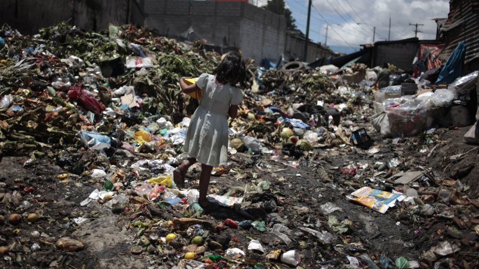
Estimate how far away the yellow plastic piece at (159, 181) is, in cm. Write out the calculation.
Endpoints: (145, 180), (172, 185)
True size ~ 28.2 cm
Size in pixels = sqrt((172 - 145)**2 + (185 - 180)**2) = 27 px
Focal length ~ 390 px
Distance = focal length * true size / size in pixels = 390 * 28.2 / 27 = 407.3 cm
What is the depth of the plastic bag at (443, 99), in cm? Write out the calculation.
Endpoints: (431, 97), (454, 97)
True size ~ 36.9 cm
Size in pixels = 454 - 431 = 23 px
Distance = focal length * true size / size in pixels = 390 * 36.9 / 23 = 625.7 cm
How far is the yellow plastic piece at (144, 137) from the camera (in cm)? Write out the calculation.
Endpoints: (133, 136), (152, 136)
True size ~ 27.0 cm
Size in pixels = 152 - 133 = 19 px
Distance = focal length * true size / size in pixels = 390 * 27.0 / 19 = 554.2 cm
